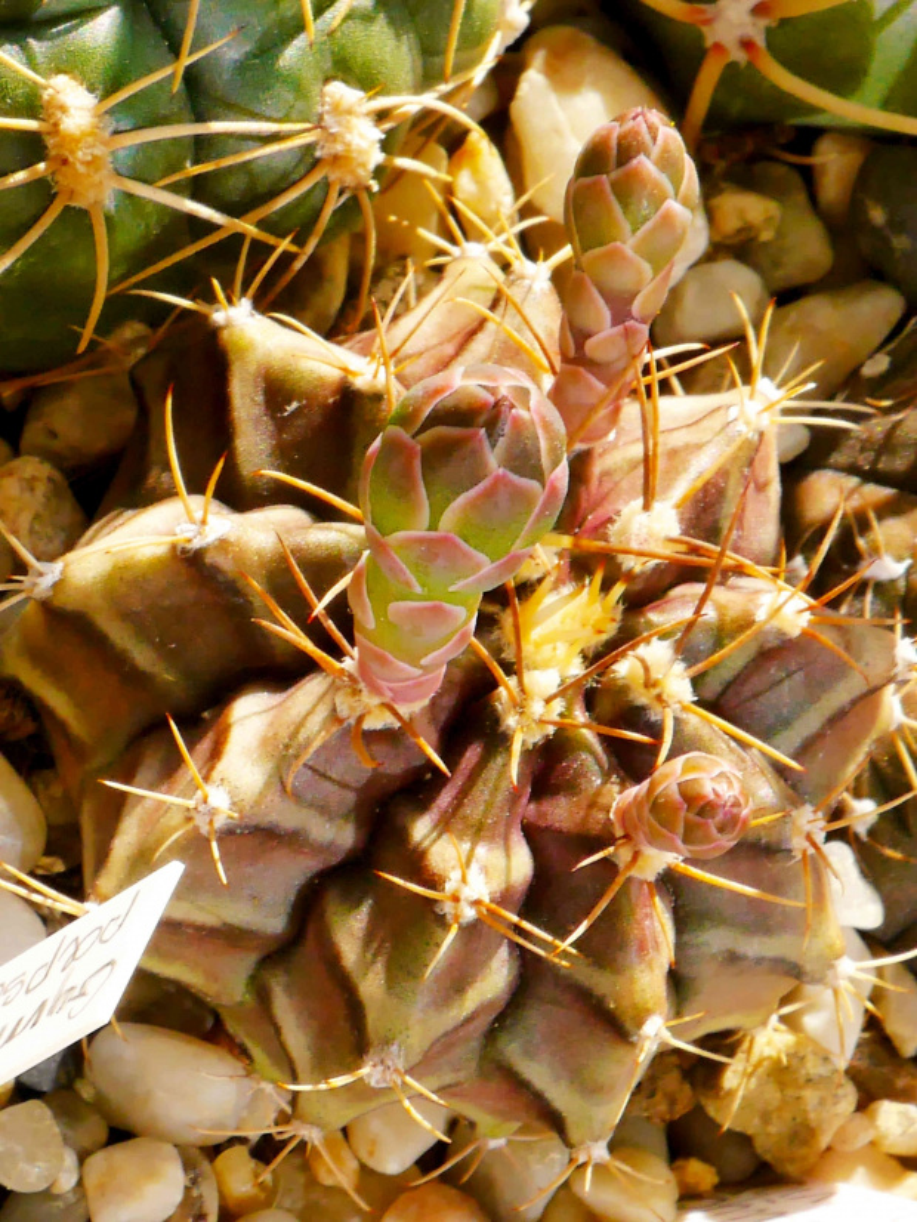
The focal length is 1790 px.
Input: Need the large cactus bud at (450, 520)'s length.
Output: 2.0 centimetres.
